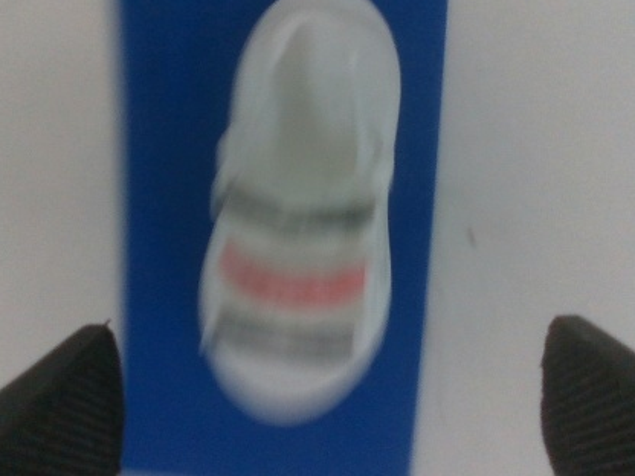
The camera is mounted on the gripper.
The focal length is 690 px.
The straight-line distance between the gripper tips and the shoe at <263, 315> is 9.5 centimeters.
